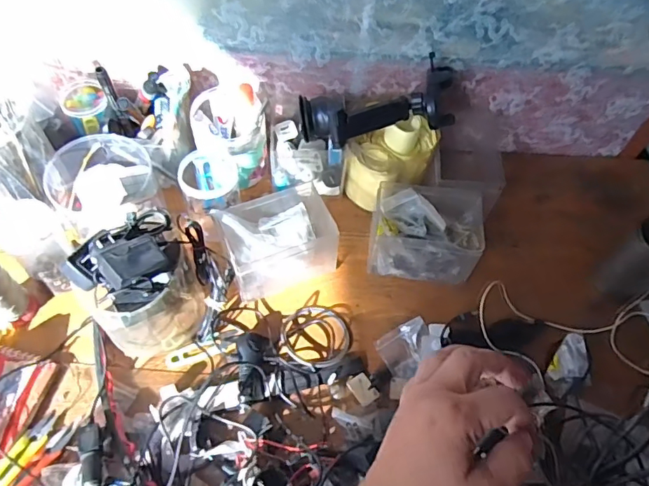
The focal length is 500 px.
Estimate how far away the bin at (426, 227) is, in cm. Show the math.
Edge pixels: (369, 235), (485, 236)
Actual size ≈ 15.4 cm
Size in the image = √((485 − 369)² + (236 − 235)²) = 116 px
Depth = focal length × actual size / size in the image = 500 × 15.4 / 116 = 66.4 cm
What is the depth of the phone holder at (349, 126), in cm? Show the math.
Edge pixels: (300, 126), (454, 80)
Actual size ≈ 21.0 cm
Size in the image = √((454 − 300)² + (126 − 80)²) = 161 px
Depth = focal length × actual size / size in the image = 500 × 21.0 / 161 = 65.2 cm
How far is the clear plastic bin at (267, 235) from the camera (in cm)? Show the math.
Edge pixels: (230, 260), (336, 222)
Actual size ≈ 14.7 cm
Size in the image = √((336 − 230)² + (260 − 222)²) = 113 px
Depth = focal length × actual size / size in the image = 500 × 14.7 / 113 = 65.0 cm
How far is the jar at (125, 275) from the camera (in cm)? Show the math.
Edge pixels: (106, 229), (173, 349)
Actual size ≈ 15.6 cm
Size in the image = √((173 − 106)² + (349 − 229)²) = 137 px
Depth = focal length × actual size / size in the image = 500 × 15.6 / 137 = 56.9 cm
